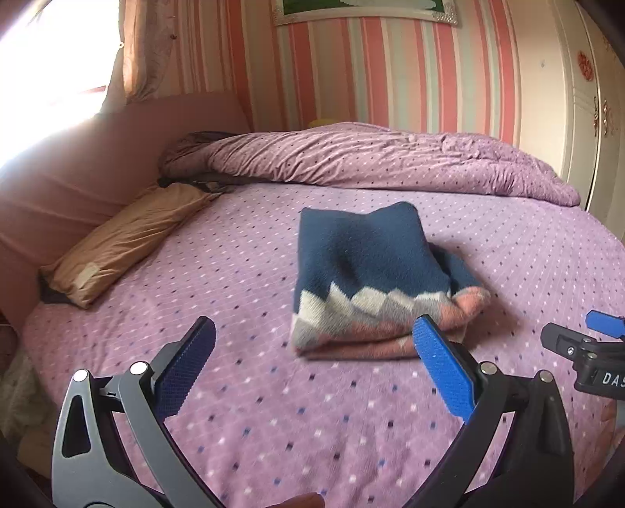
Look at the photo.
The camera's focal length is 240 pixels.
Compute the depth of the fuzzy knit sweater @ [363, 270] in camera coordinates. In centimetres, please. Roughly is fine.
34
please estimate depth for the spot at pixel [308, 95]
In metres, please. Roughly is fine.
1.53
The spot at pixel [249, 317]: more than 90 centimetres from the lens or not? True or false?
false
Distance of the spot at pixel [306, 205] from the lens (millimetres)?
739
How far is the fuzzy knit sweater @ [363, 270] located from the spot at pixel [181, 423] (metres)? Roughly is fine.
0.34
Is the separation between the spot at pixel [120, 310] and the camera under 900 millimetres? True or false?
true
